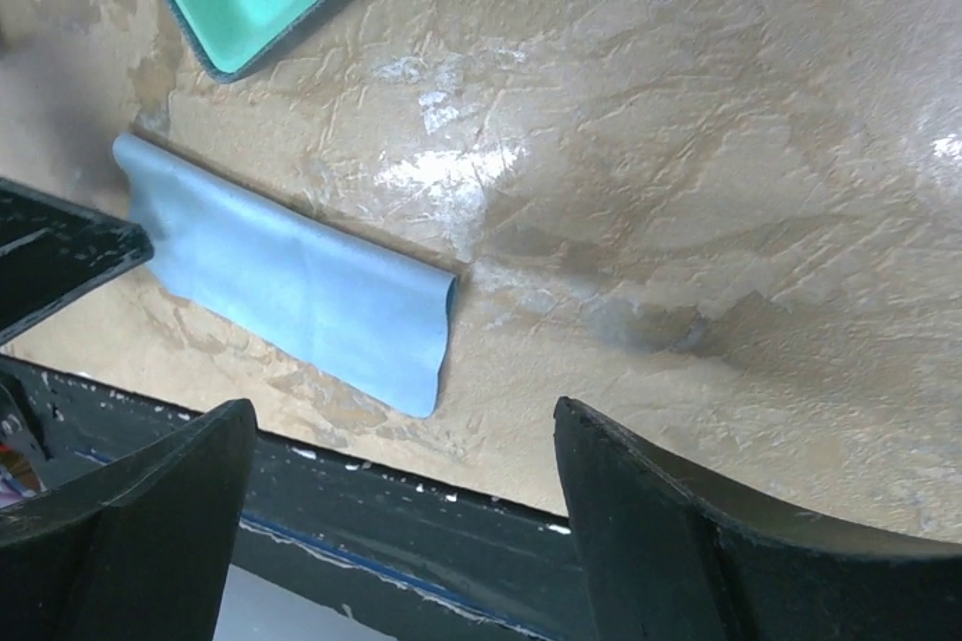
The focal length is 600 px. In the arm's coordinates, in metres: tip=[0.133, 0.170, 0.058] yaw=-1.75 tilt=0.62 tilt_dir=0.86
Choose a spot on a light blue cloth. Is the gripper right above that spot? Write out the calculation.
Light blue cloth: at (344, 301)
Spot straight below the gripper: (492, 349)
Gap right in the picture ≈ -0.053 m
Gap up in the picture ≈ 0.006 m
Picture right, in the arm's axes = (cos(yaw), sin(yaw)) = (cos(-1.75), sin(-1.75)) = (-0.178, -0.984)
Picture up, in the arm's axes = (-sin(yaw), cos(yaw)) = (0.984, -0.178)
Move = gap right × picture right + gap up × picture up = -0.053 × (-0.178, -0.984) + 0.006 × (0.984, -0.178) = (0.015, 0.051) m
New position = tip + move = (0.133, 0.170) + (0.015, 0.051) = (0.148, 0.221) m
Length of the move = √(0.015² + 0.051²) = 0.053 m
Lined up (within 0.02 m)? 0.053 ≥ 0.02, so no
